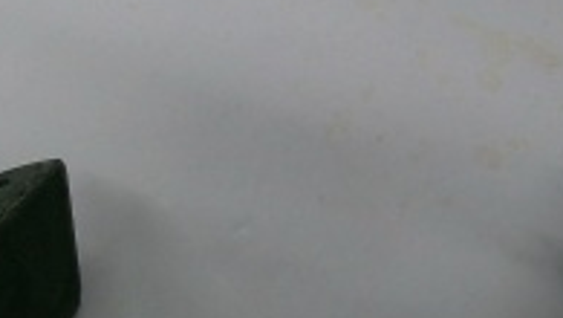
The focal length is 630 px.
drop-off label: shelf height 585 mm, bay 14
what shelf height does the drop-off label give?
the label gives a shelf height of 585 mm.
The bare white bench cover at (330, 44) and point (469, 50): distance (centimetres)? No need to be exact.
3
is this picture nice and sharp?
no, it looks pretty soft and a bit blurry.
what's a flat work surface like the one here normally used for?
it's normally used for putting things down and working on them.
Need depth of point (544, 134) from the camera. Measure in centimetres. No need to be exact.
11
If you stretched a string from point (515, 18) straight to point (163, 316), how long would it be (centimetres)? No need to be exact.
9
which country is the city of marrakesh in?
marrakesh is in morocco.
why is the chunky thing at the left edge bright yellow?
it isn't yellow, it's a very dark, nearly black colour.
